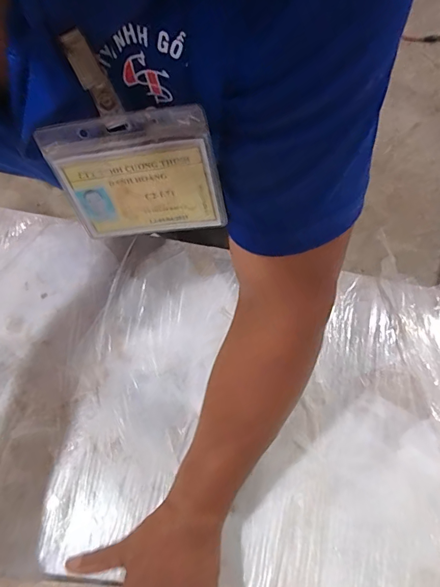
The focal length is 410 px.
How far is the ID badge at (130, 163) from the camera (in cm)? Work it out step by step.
Edge pixels: (43, 156), (209, 129)
Real size ≈ 10.3 cm
Size in the image = √((209 - 43)² + (156 - 129)²) = 168 px
Distance = focal length × real size / size in the image = 410 × 10.3 / 168 = 25.1 cm
